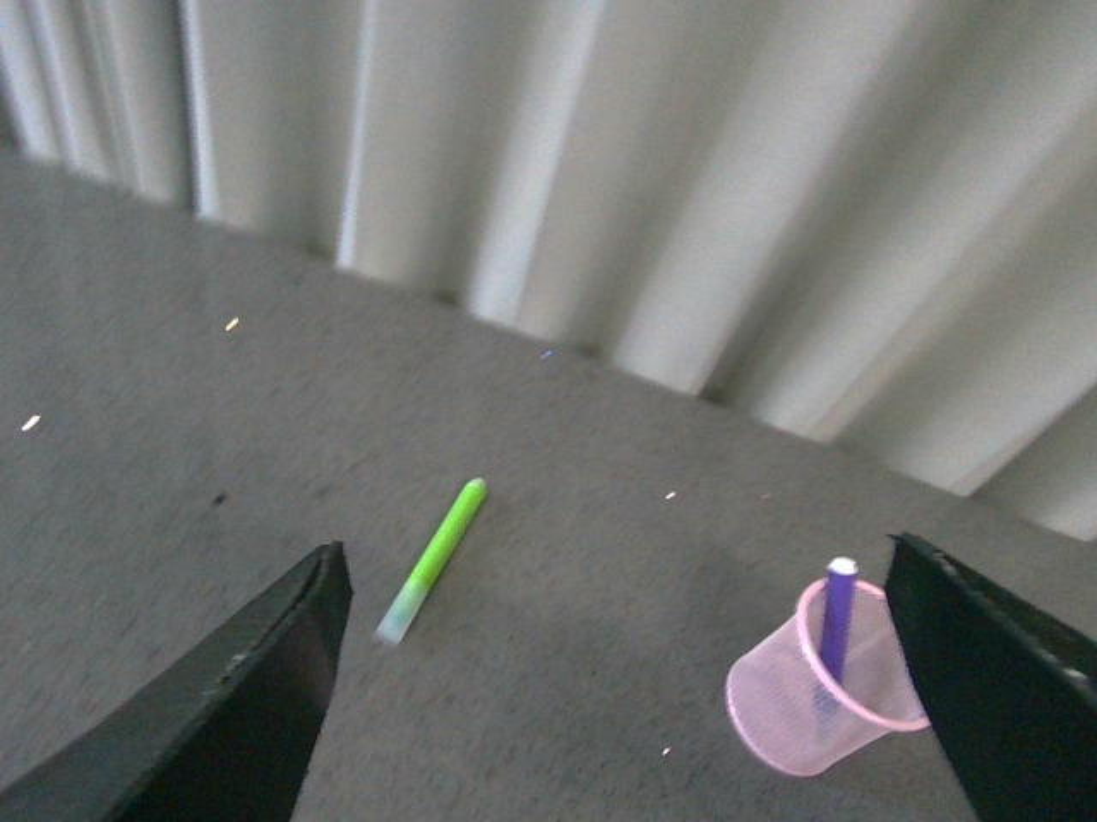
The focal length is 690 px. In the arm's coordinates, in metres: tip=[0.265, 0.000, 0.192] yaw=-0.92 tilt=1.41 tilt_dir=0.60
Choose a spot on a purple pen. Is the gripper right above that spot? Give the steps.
Purple pen: at (844, 569)
Going straight down, the gripper lands: below the picture
Error right in the picture ~ 0.219 m
Error up in the picture ~ 0.174 m
Picture right, in the arm's axes = (cos(yaw), sin(yaw)) = (cos(-0.92), sin(-0.92)) = (0.606, -0.796)
Picture up, in the arm's axes = (-sin(yaw), cos(yaw)) = (0.796, 0.606)
Move = error right * picture right + error up * picture up = 0.219 * (0.606, -0.796) + 0.174 * (0.796, 0.606) = (0.271, -0.069) m
New position = tip + move = (0.265, 0.000) + (0.271, -0.069) = (0.536, -0.069) m
Distance to move = sqrt(0.271**2 + (-0.069)**2) = 0.280 m
Lined up (within 0.02 m)? 0.280 >= 0.02, so no
